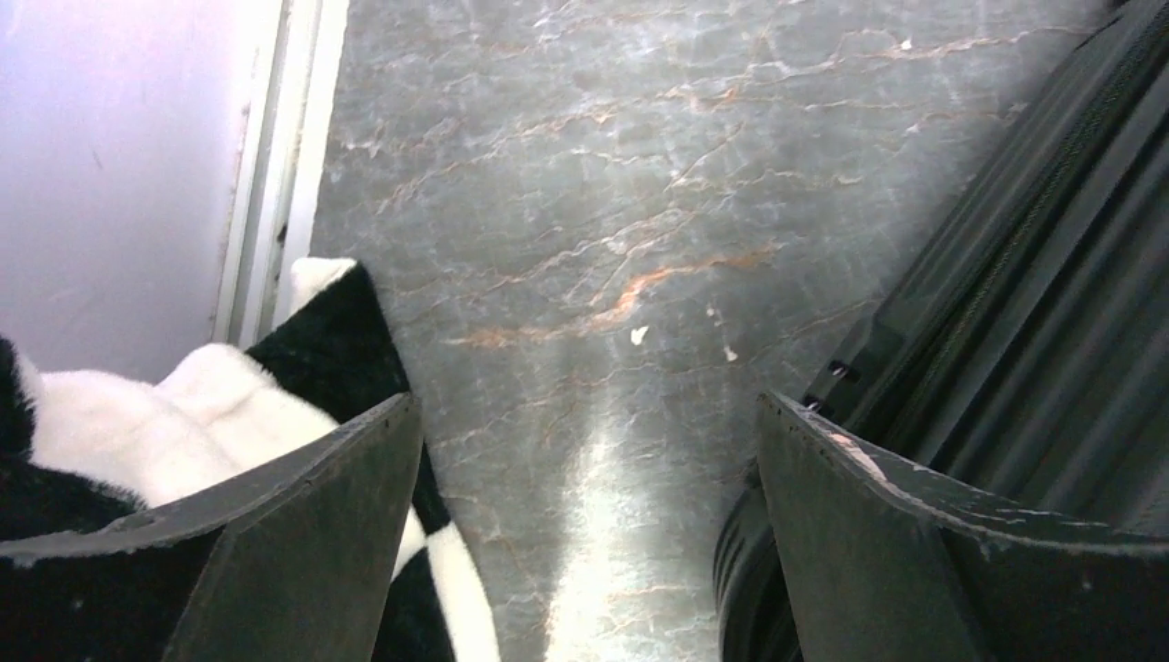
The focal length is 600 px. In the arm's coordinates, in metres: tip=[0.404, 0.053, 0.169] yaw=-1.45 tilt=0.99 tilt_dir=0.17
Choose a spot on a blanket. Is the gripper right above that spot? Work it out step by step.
Blanket: pixel (208, 400)
Spot straight below the gripper: (614, 400)
Offset right in the image ~ -0.161 m
Offset up in the image ~ 0.001 m
Image right, in the arm's axes = (cos(yaw), sin(yaw)) = (cos(-1.45), sin(-1.45)) = (0.121, -0.993)
Image up, in the arm's axes = (-sin(yaw), cos(yaw)) = (0.993, 0.121)
Move = offset right * image right + offset up * image up = -0.161 * (0.121, -0.993) + 0.001 * (0.993, 0.121) = (-0.018, 0.160) m
Target = tip + move = (0.404, 0.053) + (-0.018, 0.160) = (0.386, 0.213) m
Length of the move = sqrt((-0.018)**2 + 0.160**2) = 0.161 m
Lined up (within 0.02 m)? 0.161 >= 0.02, so no
